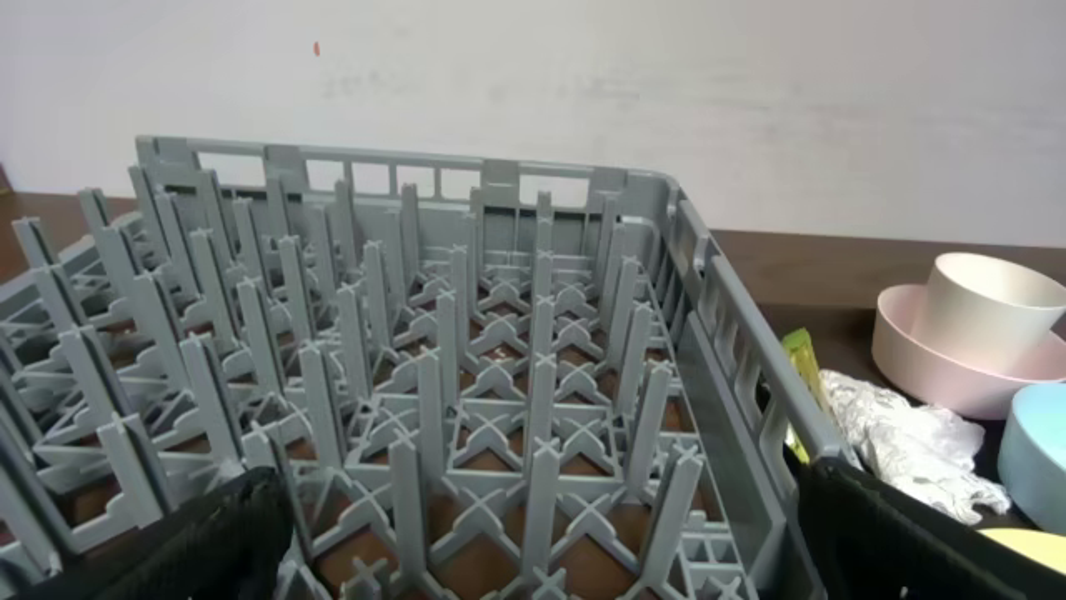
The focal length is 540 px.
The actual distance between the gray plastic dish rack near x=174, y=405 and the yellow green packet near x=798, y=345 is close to 403 mm.
